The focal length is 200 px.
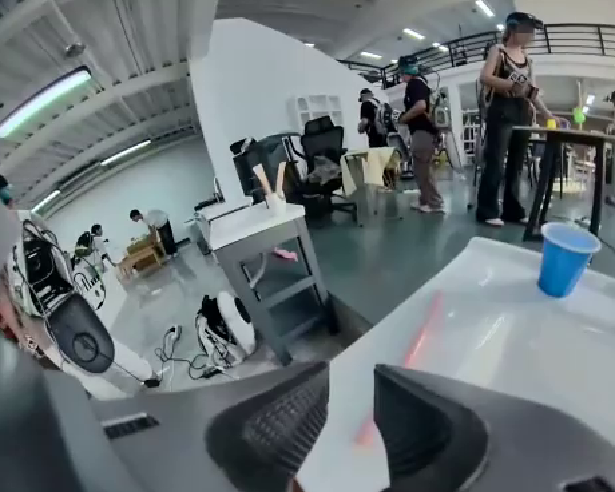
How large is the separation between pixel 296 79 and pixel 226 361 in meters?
4.15

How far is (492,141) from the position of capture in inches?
39.00

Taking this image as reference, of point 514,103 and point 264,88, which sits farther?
point 264,88

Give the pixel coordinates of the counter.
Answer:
(551,350)

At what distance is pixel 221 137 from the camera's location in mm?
2342

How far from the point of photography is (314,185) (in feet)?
7.06

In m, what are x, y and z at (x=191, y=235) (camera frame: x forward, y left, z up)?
(4.750, 2.806, 0.266)

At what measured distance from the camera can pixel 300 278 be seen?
1.00 meters

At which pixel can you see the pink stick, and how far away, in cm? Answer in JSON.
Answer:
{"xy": [423, 330], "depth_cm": 18.0}

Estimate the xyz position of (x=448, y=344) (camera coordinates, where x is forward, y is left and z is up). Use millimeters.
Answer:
(153, -136, -98)

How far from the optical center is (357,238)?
159.7 centimetres

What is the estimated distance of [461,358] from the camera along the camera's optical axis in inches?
5.26

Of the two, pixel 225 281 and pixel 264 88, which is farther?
pixel 264 88

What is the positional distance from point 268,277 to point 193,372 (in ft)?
2.87

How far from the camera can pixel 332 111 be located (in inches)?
140.53

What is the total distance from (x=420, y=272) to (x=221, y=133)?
2.66 meters

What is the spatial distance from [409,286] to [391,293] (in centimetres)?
10.7

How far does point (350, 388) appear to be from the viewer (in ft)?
0.51

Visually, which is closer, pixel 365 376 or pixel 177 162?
pixel 365 376
